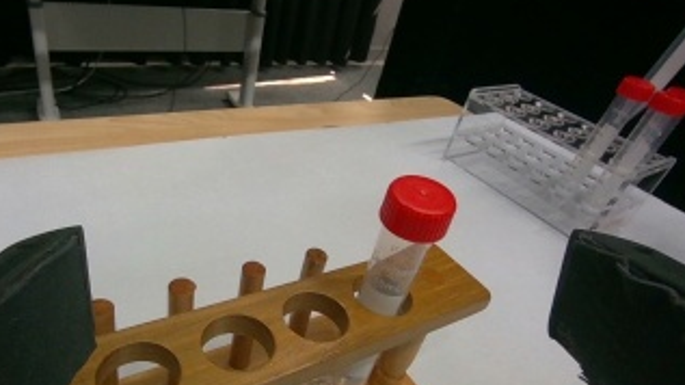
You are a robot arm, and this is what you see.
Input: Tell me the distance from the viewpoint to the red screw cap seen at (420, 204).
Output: 14 centimetres
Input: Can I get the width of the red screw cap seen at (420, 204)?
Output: 2 centimetres
